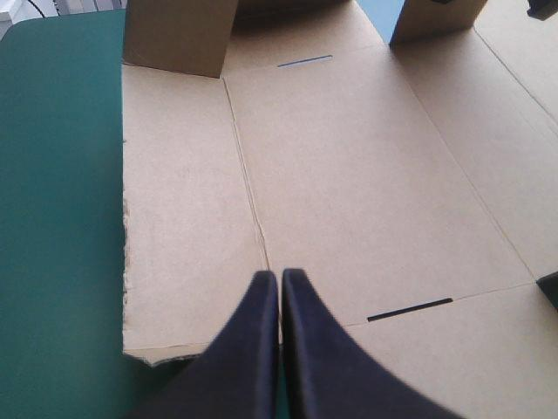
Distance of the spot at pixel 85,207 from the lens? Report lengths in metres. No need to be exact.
approximately 0.37 metres
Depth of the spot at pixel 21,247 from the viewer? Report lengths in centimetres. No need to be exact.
approximately 34 centimetres
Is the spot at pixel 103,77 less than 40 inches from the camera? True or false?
true
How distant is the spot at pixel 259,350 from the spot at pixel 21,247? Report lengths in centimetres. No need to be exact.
approximately 33 centimetres
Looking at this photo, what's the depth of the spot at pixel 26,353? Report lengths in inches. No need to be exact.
approximately 11 inches
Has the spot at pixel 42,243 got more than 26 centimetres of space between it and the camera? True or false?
true
